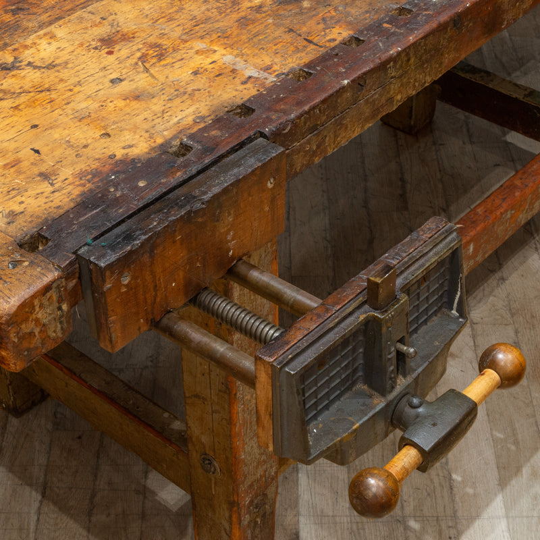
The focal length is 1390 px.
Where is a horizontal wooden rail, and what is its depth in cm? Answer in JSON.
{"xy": [115, 410], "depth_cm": 183.1}
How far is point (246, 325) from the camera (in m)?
1.350
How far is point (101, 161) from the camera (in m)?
1.385
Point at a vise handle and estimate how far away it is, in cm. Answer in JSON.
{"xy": [408, 459], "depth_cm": 125.8}
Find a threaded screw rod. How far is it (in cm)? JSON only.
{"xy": [236, 316], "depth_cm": 135.7}
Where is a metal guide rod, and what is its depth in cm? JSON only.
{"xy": [208, 347], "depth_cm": 134.0}
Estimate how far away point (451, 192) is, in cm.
248.8
